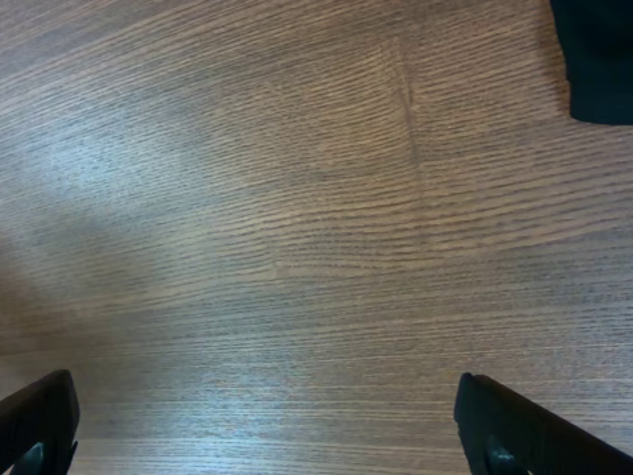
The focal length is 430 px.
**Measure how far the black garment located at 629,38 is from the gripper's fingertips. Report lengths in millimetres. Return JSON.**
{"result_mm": 182}

